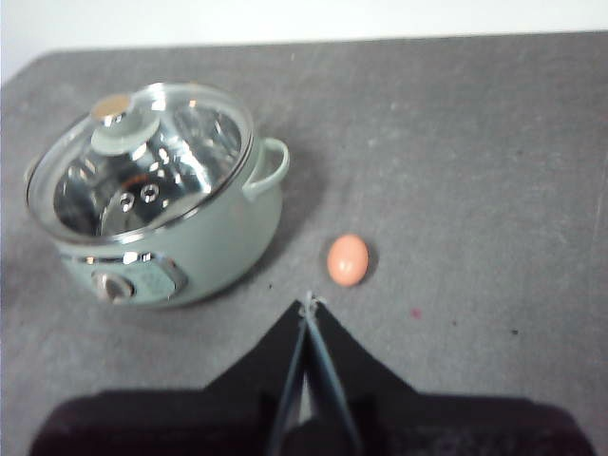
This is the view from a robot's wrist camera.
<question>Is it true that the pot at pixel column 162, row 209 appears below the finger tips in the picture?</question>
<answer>no</answer>
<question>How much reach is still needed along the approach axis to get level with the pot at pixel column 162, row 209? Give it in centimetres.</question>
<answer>about 38.4 centimetres</answer>
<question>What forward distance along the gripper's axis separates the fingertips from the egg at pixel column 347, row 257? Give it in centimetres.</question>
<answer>about 28.0 centimetres</answer>
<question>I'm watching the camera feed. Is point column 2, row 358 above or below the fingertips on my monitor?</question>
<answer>below</answer>
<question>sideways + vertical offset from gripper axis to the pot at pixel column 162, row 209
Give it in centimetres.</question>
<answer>left by 18.2 centimetres, down by 9.9 centimetres</answer>
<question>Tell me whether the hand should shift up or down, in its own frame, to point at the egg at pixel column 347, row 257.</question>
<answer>down</answer>
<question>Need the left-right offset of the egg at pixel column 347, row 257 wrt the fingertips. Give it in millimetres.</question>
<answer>right by 37 millimetres</answer>
